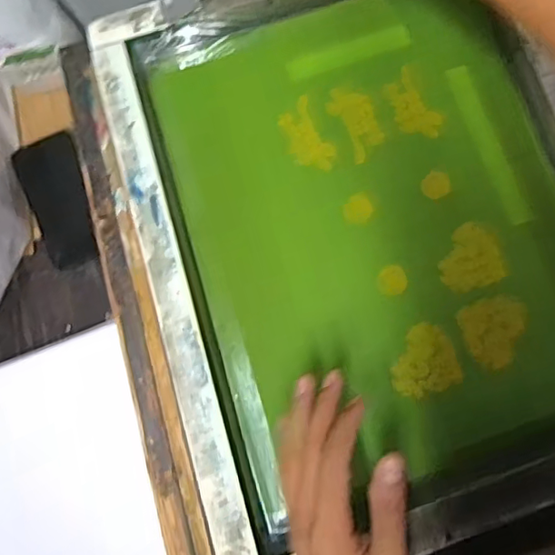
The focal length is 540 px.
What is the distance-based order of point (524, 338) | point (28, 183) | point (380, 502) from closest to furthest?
point (380, 502) < point (524, 338) < point (28, 183)

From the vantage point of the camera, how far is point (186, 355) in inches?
18.06

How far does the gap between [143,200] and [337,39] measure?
0.245 meters

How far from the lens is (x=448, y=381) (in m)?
0.469

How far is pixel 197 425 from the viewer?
45.5 centimetres

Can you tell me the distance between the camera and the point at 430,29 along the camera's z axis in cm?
48.9

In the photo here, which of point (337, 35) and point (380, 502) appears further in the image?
point (337, 35)

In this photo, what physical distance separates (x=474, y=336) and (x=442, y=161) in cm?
16.1

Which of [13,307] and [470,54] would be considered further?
[13,307]

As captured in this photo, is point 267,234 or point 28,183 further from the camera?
point 28,183

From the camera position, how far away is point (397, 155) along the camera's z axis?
1.605ft

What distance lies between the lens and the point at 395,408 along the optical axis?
475mm

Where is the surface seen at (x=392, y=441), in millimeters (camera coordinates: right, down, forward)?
(98, 133, 472)

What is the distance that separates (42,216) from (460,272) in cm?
50.3

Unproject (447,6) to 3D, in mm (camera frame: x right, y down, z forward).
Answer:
(169, -270, 489)

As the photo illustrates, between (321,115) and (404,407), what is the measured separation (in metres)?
0.274

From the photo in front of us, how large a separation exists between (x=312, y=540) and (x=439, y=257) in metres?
0.248

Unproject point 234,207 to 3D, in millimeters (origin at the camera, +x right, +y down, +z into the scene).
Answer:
(-38, -67, 506)

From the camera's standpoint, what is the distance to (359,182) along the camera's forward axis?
0.492m

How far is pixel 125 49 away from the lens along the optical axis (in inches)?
19.13

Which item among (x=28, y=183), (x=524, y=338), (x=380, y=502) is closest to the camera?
(x=380, y=502)

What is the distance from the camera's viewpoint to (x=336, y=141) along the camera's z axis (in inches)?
19.56

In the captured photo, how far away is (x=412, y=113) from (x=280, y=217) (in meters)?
0.161
